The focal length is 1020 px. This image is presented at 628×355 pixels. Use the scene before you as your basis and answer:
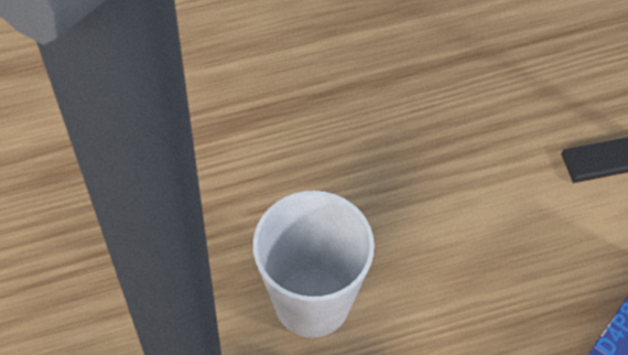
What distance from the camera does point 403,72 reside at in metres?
0.931

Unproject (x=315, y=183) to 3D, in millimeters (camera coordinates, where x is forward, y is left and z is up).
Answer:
(874, -1, -5)

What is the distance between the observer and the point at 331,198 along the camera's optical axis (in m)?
0.748

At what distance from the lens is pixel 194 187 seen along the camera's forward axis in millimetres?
372

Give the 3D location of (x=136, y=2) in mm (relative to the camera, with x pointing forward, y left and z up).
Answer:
(258, 45, 44)

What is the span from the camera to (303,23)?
95.7 centimetres

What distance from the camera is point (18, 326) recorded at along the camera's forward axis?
0.808 meters

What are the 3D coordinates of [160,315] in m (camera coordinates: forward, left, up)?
(0.446, 0.067, -0.060)

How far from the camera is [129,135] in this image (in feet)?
1.011

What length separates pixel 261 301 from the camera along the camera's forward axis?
82.1 cm

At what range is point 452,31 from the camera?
954mm

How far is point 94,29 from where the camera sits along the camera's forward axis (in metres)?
0.259
